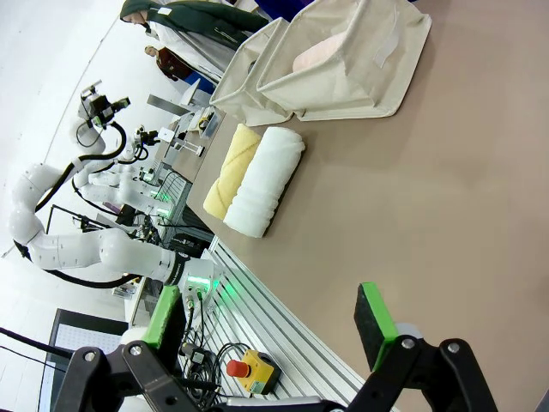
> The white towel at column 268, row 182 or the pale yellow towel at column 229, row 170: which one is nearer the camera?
the white towel
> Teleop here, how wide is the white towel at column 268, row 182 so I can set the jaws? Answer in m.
0.079 m
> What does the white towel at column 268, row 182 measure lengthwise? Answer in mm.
208 mm
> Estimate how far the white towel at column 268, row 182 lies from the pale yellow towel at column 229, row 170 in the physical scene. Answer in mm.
183 mm
